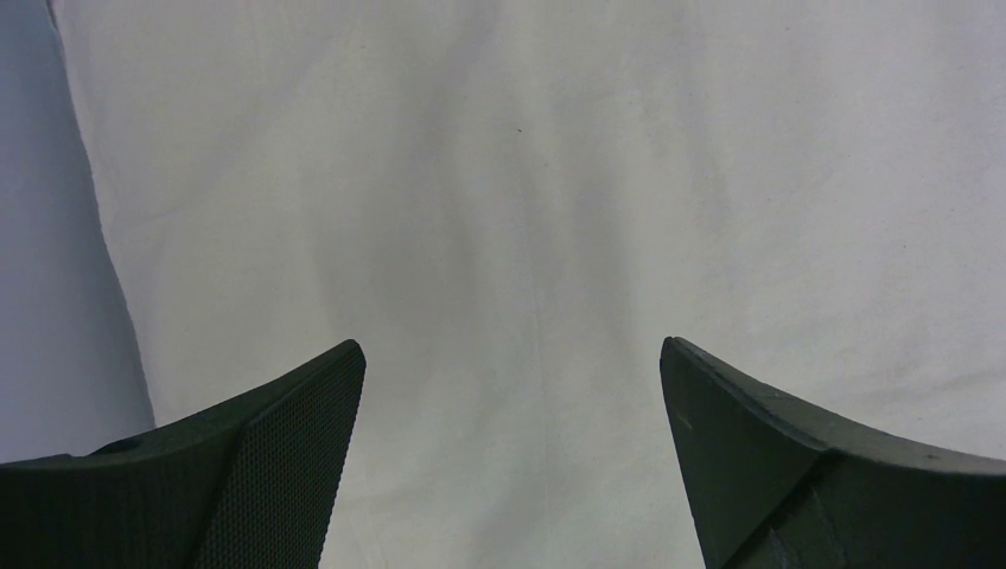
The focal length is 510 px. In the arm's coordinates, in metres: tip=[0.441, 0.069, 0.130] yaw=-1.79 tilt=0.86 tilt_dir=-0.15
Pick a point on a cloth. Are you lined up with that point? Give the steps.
Cloth: at (501, 186)
Where the gripper would land if lowered straight down: (529, 320)
Gap right in the image ≈ -0.014 m
Gap up in the image ≈ 0.066 m
Image right, in the arm's axes = (cos(yaw), sin(yaw)) = (cos(-1.79), sin(-1.79)) = (-0.217, -0.976)
Image up, in the arm's axes = (-sin(yaw), cos(yaw)) = (0.976, -0.217)
Move = gap right × image right + gap up × image up = -0.014 × (-0.217, -0.976) + 0.066 × (0.976, -0.217) = (0.067, -0.001) m
New position = tip + move = (0.441, 0.069) + (0.067, -0.001) = (0.508, 0.068) m
Length of the move = √(0.067² + (-0.001)²) = 0.067 m
Lined up (within 0.02 m)? 0.067 ≥ 0.02, so no
